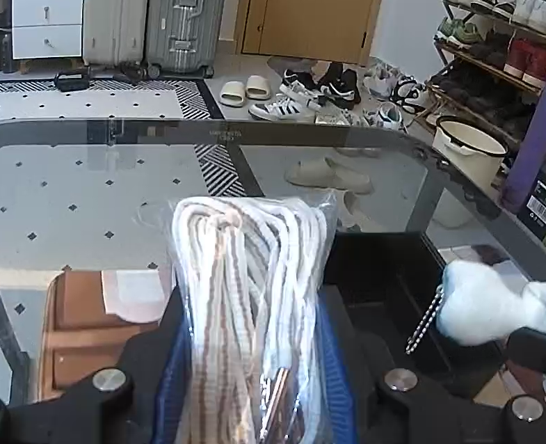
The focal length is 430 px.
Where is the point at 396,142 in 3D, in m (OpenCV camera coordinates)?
(0.195, -0.123, 0.648)

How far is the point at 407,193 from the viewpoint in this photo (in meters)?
0.516

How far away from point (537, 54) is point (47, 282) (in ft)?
5.480

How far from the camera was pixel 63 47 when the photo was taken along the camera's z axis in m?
1.681

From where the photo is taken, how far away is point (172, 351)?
9.1cm

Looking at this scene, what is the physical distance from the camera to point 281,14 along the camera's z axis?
235.2 cm

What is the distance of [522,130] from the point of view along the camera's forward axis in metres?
1.429

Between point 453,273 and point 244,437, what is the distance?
0.416 ft

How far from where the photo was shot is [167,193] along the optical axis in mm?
414

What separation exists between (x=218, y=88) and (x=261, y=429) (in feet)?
6.327

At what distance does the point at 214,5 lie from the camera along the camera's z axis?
175.8cm

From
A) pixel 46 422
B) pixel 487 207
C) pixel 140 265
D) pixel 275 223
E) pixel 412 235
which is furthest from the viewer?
pixel 487 207

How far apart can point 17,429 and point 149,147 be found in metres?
0.446

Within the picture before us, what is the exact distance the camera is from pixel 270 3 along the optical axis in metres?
2.291

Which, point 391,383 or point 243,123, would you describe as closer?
point 391,383

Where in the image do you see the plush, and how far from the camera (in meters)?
(503, 303), 0.172 meters

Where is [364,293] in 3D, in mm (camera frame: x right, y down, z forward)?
(67, 53, 307)

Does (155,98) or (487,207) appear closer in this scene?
(487,207)

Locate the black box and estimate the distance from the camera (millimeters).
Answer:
(389, 282), 308 millimeters
